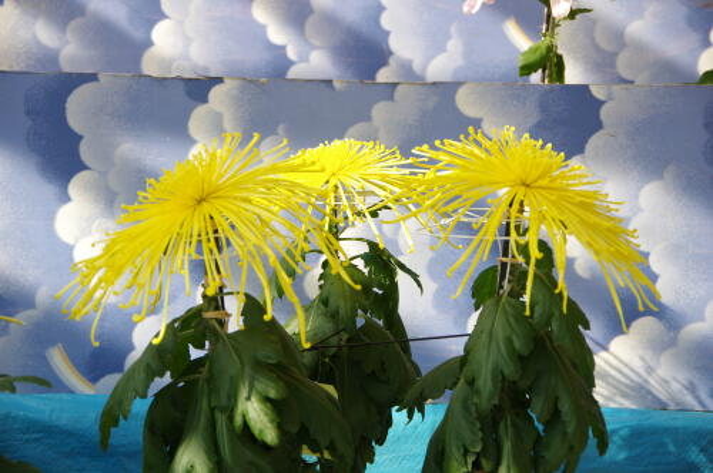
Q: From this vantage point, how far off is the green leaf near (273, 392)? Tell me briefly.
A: Roughly 79.4 centimeters from the viewpoint.
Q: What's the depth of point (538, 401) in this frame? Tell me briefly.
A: Roughly 82.9 centimeters.
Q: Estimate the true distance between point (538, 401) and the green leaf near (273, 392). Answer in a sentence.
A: It's about 19.2 centimeters.
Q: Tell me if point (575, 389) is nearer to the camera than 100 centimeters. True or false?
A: True
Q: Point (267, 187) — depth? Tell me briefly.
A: Around 81.2 centimeters.
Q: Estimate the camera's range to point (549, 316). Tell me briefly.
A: About 83.1 centimeters from the camera.
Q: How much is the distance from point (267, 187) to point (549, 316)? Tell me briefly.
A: ~22.4 centimeters
